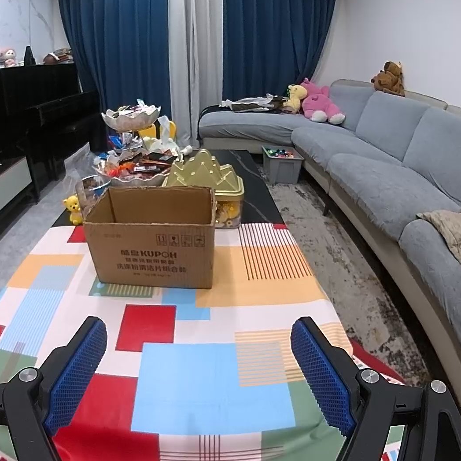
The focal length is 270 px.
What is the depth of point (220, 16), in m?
2.068
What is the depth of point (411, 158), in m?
1.245
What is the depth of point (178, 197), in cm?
57.2
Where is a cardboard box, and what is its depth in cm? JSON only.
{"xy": [149, 234], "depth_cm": 45.8}
